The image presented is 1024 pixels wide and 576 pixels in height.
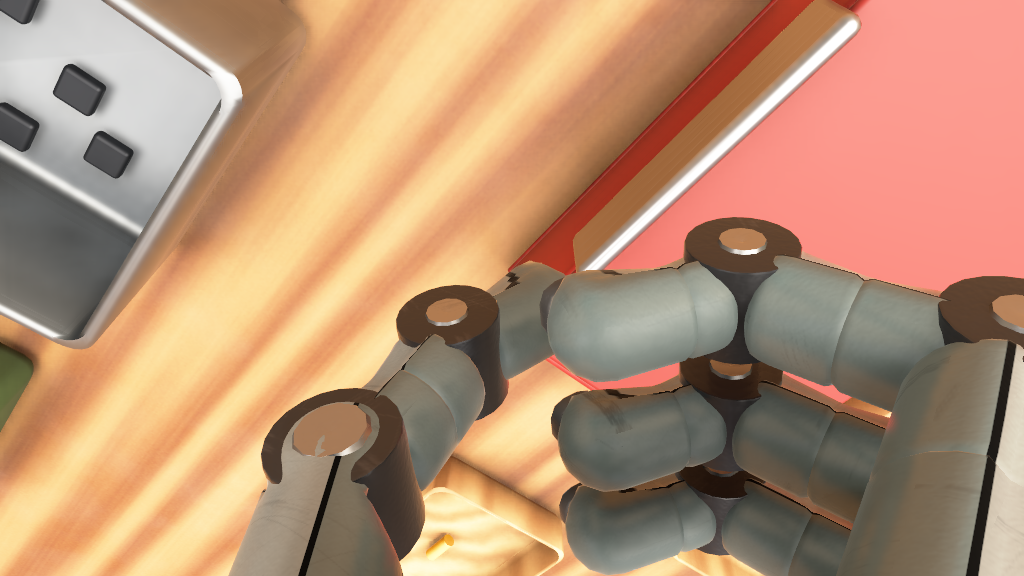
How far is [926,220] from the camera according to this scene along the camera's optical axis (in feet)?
0.82

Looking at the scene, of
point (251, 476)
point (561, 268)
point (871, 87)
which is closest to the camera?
point (871, 87)

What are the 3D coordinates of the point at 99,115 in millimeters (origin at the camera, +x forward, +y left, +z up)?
(288, 175, 73)

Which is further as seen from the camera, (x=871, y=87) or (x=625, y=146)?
(x=625, y=146)

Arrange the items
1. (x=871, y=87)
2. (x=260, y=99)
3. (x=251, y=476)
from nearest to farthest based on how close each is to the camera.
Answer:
(x=871, y=87) < (x=260, y=99) < (x=251, y=476)

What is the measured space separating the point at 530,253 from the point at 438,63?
9.4cm

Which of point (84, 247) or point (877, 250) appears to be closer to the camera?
point (877, 250)

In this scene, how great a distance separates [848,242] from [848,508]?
0.658 ft

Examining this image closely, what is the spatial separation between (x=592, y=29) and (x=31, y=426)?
38.7 cm

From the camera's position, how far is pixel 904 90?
0.22 m

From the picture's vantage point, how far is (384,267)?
33.5 centimetres

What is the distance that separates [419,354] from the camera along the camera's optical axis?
0.321ft

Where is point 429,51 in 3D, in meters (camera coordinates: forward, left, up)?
(0.277, 0.034, 0.096)

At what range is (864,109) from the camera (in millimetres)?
228

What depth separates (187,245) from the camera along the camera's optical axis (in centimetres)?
33.0

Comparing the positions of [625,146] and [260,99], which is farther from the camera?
[625,146]

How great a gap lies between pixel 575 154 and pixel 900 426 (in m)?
0.25

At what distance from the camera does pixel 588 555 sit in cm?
9.8

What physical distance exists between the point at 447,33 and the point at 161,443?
0.30 metres

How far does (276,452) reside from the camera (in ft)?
0.28

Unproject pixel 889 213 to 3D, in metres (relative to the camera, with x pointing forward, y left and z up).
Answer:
(0.249, -0.139, 0.027)

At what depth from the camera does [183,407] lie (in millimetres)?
389

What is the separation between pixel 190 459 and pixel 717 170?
1.151 feet
